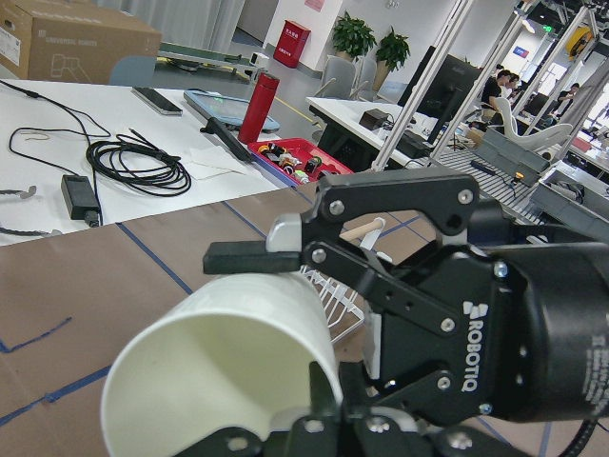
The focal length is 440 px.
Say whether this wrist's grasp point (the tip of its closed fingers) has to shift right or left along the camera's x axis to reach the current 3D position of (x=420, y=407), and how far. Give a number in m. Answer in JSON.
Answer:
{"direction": "right", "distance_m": 0.034}

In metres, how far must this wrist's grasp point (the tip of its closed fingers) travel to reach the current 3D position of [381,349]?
0.03

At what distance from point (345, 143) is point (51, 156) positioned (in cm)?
147.5

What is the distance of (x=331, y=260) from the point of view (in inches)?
6.55

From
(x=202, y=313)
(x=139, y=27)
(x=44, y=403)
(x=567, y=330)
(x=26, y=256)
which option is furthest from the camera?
(x=139, y=27)

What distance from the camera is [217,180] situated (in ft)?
3.73

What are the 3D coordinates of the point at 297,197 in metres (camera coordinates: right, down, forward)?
(-0.023, -0.079, 1.068)

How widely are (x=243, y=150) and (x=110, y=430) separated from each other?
3.872ft

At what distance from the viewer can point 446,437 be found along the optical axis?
0.11m

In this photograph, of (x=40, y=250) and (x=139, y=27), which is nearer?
(x=40, y=250)

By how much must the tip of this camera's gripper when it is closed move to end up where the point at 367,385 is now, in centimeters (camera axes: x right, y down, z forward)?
(1.3, 0.8, 2.5)

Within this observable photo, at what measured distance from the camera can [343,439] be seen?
124mm

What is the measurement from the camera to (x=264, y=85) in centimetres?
131.5

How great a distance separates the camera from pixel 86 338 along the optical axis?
52.4 centimetres

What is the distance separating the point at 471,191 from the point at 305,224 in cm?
6.4

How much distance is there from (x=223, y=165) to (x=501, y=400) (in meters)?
1.11

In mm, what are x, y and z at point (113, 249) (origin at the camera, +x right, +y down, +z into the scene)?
(-291, 29, 665)

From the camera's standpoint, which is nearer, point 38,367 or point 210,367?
point 210,367

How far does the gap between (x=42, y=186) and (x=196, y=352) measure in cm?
79.4

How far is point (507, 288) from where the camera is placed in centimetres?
17.5

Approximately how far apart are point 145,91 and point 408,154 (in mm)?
1199

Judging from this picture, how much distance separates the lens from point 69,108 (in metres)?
1.12

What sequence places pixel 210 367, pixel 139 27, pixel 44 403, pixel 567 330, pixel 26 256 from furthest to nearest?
pixel 139 27 → pixel 26 256 → pixel 44 403 → pixel 210 367 → pixel 567 330

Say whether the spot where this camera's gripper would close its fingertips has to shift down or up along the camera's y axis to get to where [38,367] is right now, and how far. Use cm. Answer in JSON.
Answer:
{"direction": "down", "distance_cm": 8.9}

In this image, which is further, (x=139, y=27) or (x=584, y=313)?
(x=139, y=27)

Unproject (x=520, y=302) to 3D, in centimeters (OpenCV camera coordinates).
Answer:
(8.1, 2.7, 16.8)

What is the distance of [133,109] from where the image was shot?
1266 mm
